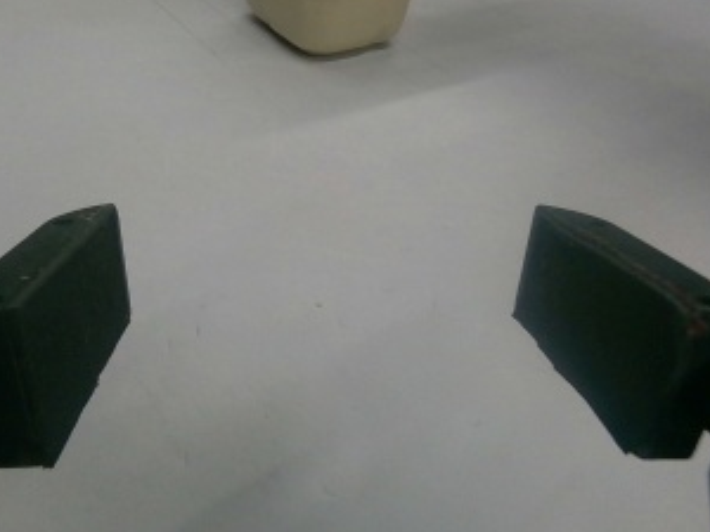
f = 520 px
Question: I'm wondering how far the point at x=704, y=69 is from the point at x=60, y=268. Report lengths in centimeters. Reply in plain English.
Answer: A string stretched from the point at x=60, y=268 to the point at x=704, y=69 would measure 47.6 cm.

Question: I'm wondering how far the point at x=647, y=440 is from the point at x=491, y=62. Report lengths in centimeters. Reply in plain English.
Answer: A string stretched from the point at x=491, y=62 to the point at x=647, y=440 would measure 31.3 cm.

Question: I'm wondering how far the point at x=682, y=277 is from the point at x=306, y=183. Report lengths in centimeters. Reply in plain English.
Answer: A string stretched from the point at x=306, y=183 to the point at x=682, y=277 would measure 16.2 cm.

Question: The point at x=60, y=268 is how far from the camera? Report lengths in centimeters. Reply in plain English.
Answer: From where the picture was taken, the point at x=60, y=268 is about 7.4 cm away.

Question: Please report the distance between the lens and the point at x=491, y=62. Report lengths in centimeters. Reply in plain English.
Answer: Looking through the camera, the point at x=491, y=62 is about 34.6 cm away.

